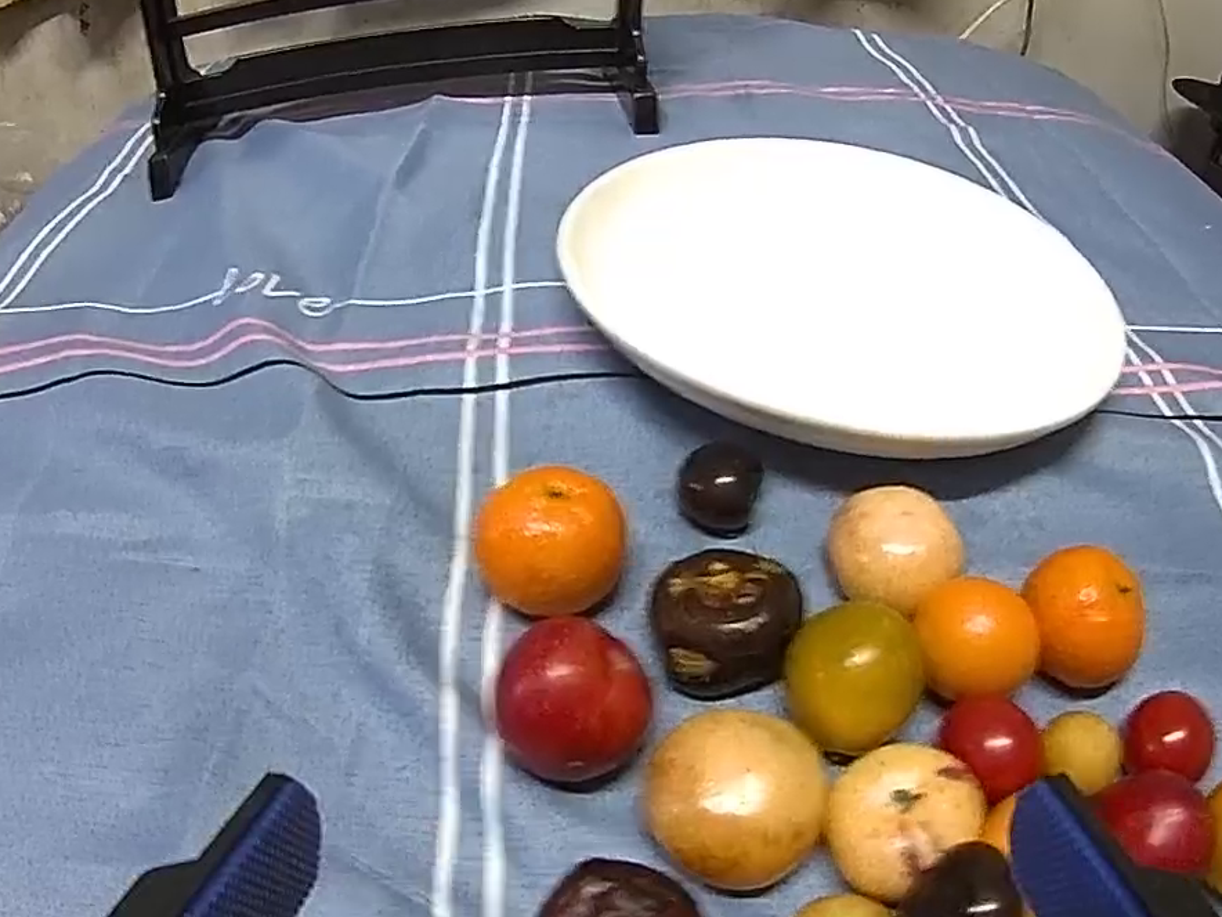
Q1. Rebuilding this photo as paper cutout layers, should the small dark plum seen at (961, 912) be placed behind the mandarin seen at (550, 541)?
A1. no

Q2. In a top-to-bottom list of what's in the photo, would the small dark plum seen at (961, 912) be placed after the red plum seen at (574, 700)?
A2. yes

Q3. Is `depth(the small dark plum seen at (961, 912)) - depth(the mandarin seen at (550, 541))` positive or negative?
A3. negative

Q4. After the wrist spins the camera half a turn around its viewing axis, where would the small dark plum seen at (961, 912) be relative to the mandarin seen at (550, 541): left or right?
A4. left

